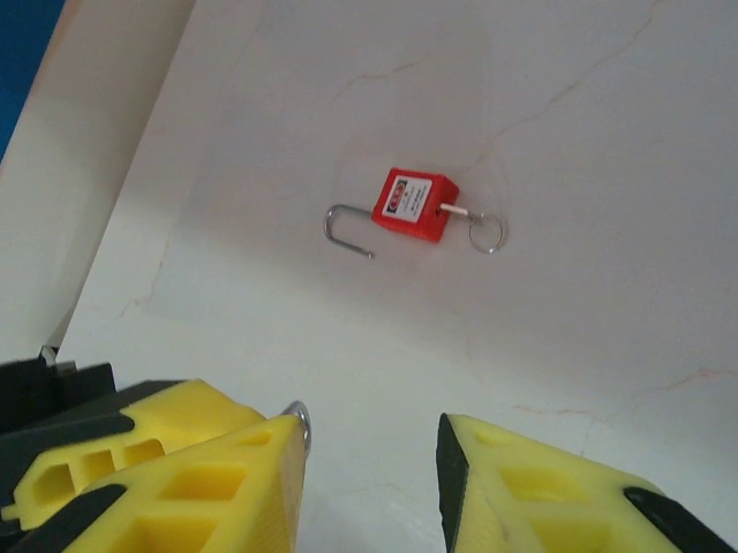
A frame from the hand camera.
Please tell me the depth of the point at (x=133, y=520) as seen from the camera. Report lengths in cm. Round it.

The z-distance from the camera to the point at (x=133, y=520) is 6 cm.

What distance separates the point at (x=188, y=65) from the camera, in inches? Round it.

The distance from the camera to the point at (x=188, y=65) is 24 in.

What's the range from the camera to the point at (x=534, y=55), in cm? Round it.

The point at (x=534, y=55) sits 28 cm from the camera.

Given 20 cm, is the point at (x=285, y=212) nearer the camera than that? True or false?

False

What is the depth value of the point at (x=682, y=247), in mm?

Measured from the camera, the point at (x=682, y=247) is 203 mm away.

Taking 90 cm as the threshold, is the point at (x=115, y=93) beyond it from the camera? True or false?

False

